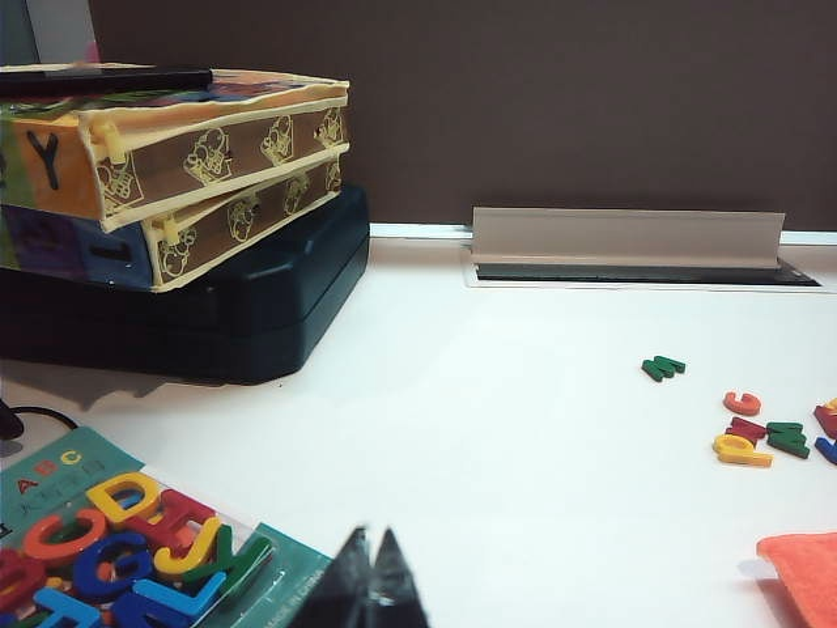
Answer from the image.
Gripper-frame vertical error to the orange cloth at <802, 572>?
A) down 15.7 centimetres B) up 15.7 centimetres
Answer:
A
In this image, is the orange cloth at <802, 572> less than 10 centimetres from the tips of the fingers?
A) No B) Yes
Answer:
A
